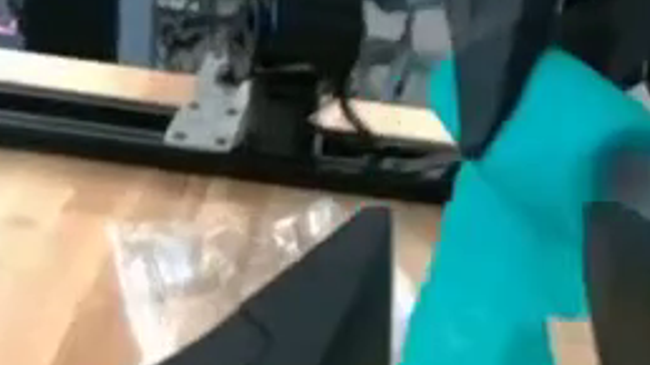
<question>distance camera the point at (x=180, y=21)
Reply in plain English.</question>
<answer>Around 242.3 cm.</answer>
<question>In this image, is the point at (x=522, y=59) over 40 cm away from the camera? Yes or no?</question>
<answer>No</answer>
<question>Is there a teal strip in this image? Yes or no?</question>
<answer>Yes</answer>
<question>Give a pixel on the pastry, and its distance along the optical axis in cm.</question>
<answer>I don't see the pastry anywhere in the frame.</answer>
